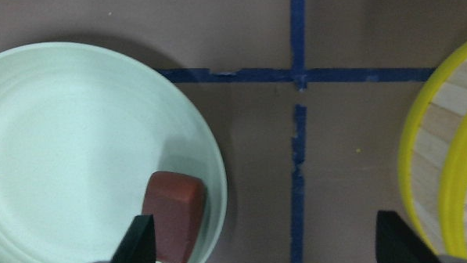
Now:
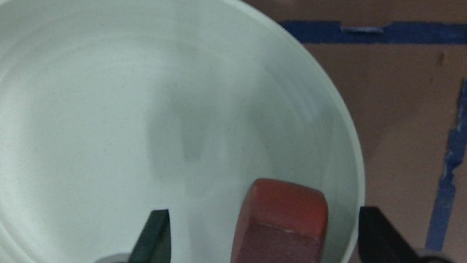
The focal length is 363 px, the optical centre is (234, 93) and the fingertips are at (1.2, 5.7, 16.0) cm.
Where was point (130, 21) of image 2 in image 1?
[72, 70]
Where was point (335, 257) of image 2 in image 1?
[214, 224]
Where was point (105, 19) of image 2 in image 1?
[56, 69]
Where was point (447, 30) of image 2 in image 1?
[277, 73]
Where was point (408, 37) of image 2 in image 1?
[253, 77]
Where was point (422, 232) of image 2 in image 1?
[287, 212]
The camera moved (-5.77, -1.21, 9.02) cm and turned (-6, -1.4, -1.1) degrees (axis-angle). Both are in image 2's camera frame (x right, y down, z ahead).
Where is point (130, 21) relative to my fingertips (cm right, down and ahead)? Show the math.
Same point in image 1: (72, 70)
Lens distortion: small
Corrected for the turn = (72, 70) rotated by (6, 1.4, 1.1) degrees = (81, 29)
Shift in x = 81 - 130 = -49 px
Pixels from centre = 81 - 234 = -153 px
Depth = (focal length * move right - pixels from centre * move ahead) / shift = (363 * (-5.77) - (-153) * 9.02) / (-49) = (-2094.51 - (-1380.06)) / (-49) = -714.45 / (-49) = 14.6 cm
Right of the camera = (x - centre x) * depth / focal length = (130 - 234) * 14.6 / 363 = -4.2 cm
Down from the camera = (y - centre y) * depth / focal length = (21 - 93) * 14.6 / 363 = -2.9 cm
Offset = (right, down, depth) - fingertips = (-4.2, -2.9, 14.6) - (1.2, 5.7, 16.0) = (-5.4, -8.6, -1.4) cm
Would the fingertips close on that exact spot? no
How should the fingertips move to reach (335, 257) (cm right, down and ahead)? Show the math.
Same point in image 1: (214, 224)
Lens distortion: small
Corrected for the turn = (214, 224) rotated by (6, 1.4, 1.1) degrees = (221, 182)
Shift in x = 221 - 335 = -114 px
Pixels from centre = 221 - 234 = -13 px
Depth = (focal length * move right - pixels from centre * move ahead) / shift = (363 * (-5.77) - (-13) * 9.02) / (-114) = (-2094.51 - (-117.26)) / (-114) = -1977.25 / (-114) = 17.3 cm
Right of the camera = (x - centre x) * depth / focal length = (335 - 234) * 17.3 / 363 = 4.8 cm
Down from the camera = (y - centre y) * depth / focal length = (257 - 93) * 17.3 / 363 = 7.8 cm
Offset = (right, down, depth) - fingertips = (4.8, 7.8, 17.3) - (1.2, 5.7, 16.0) = (3.6, 2.1, 1.3) cm
Would the fingertips close on that exact spot? no
